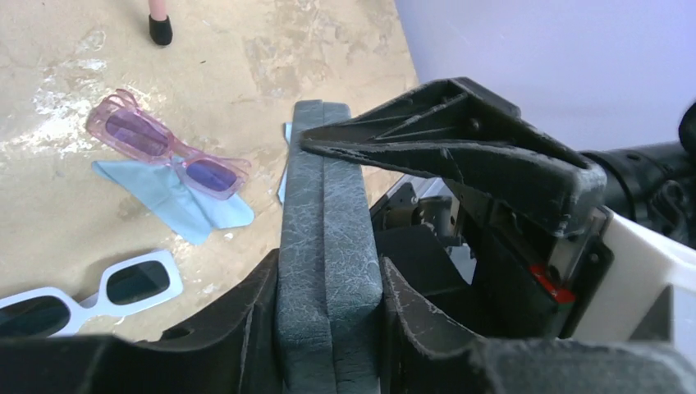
**Guess how far the pink-purple sunglasses at <167, 157> is from the lens. Give it in inches. Leave out the unit.**
13.3

**Guess how far the light blue cloth at <180, 201> is from the lens. Give it in inches. Leave out the unit.**
14.0

**Guess how far pixel <446, 55> is from the lens. Give it in inches. Leave out the unit.**
27.5

**Guess how far pixel <657, 214> is from the lens. Give it in inches. Leave out the unit.**
6.1

**Guess how far pixel <215, 68> is from the lens. Give it in inches. Leave out the unit.**
15.4

**Guess how far pixel <300, 290> is from the lens. Give it in inches. Leave out the unit.**
4.2

**Next, the distance between pixel <41, 228> and the pink-purple sunglasses at <167, 157>. Give it in inches. Leave out the unit.**
4.4

